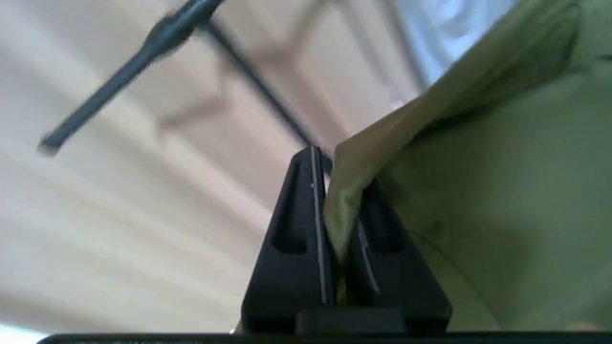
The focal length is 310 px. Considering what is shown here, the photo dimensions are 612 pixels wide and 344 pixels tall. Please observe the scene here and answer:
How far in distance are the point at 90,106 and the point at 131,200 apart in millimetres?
414

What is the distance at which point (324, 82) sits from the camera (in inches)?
25.98

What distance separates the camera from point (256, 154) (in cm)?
72.0

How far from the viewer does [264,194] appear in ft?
2.540

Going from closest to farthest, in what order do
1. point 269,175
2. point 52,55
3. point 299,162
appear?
point 299,162, point 52,55, point 269,175

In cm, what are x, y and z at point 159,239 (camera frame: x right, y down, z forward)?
(-39.1, 19.0, 86.7)

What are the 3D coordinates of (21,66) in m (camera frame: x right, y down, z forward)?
(-0.465, -0.174, 0.522)

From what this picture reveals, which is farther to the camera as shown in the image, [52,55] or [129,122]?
[129,122]

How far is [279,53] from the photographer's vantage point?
0.581m

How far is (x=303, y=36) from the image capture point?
22.93 inches

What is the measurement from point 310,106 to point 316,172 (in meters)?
0.570

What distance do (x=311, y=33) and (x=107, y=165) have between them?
1.683ft

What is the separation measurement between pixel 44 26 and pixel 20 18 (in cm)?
3.5

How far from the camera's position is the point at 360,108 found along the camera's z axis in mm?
692

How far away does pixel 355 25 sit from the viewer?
531 millimetres

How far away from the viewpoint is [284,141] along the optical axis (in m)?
0.747

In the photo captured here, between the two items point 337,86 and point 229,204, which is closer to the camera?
point 337,86

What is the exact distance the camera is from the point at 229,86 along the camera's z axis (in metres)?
0.624

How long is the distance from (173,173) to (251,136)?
0.701 ft

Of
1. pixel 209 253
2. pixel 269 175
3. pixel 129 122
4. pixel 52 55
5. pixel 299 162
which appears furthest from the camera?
pixel 209 253

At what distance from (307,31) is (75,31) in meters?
0.376

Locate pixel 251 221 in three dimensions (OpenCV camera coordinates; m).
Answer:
(-0.141, 0.146, 0.911)

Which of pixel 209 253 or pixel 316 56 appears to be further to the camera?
pixel 209 253
